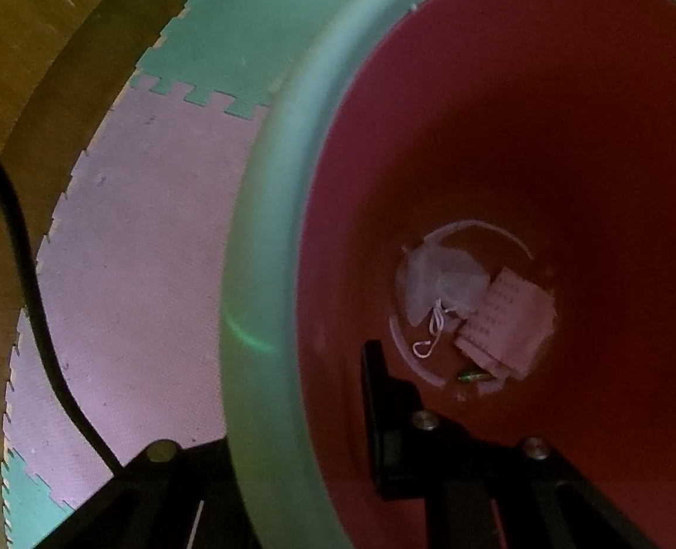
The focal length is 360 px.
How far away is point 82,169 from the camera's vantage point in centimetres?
34.3

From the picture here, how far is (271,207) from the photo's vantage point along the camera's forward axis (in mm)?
61

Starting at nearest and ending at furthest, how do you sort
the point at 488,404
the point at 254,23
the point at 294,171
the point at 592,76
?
the point at 294,171 → the point at 592,76 → the point at 488,404 → the point at 254,23

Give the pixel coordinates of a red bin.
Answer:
[623,184]

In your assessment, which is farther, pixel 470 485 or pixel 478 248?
pixel 478 248

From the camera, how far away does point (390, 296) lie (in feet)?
0.861

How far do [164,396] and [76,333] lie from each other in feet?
0.436

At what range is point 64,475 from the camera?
30.3cm

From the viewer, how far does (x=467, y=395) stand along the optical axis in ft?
0.864

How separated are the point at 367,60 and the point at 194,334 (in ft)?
0.974

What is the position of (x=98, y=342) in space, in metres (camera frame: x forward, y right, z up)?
(0.318, -0.251, -0.074)

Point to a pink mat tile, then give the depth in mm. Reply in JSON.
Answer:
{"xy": [139, 267], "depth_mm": 323}

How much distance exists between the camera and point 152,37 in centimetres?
35.0

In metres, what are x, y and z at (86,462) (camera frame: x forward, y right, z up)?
(0.303, -0.290, -0.221)

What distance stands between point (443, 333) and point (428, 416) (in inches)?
7.63

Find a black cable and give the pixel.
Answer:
[20,254]

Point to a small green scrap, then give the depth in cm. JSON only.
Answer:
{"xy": [474, 376], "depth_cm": 26.3}

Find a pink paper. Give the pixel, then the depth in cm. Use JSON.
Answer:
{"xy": [503, 325], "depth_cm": 26.1}

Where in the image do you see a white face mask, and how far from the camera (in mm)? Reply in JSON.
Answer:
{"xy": [439, 285], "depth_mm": 270}

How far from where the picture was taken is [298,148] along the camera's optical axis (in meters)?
0.063

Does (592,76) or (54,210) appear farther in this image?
(54,210)

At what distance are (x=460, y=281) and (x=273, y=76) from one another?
0.277m

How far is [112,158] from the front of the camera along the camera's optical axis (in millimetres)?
340
